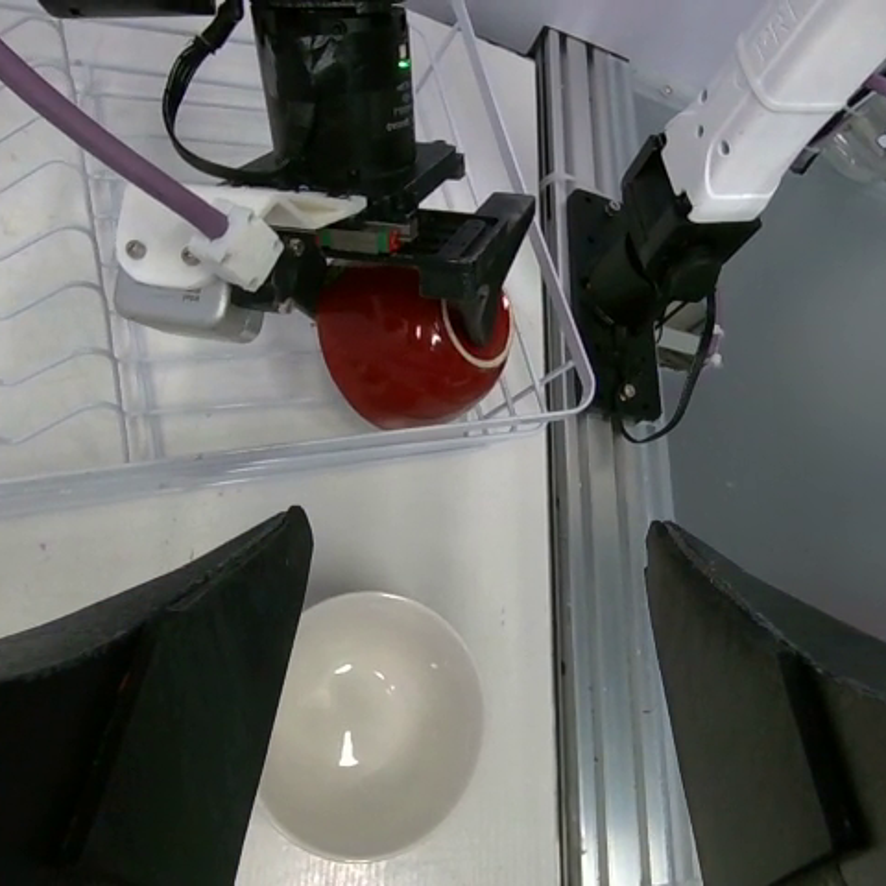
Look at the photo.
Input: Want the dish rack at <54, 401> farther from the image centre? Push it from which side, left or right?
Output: right
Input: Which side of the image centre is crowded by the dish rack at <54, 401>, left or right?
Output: left
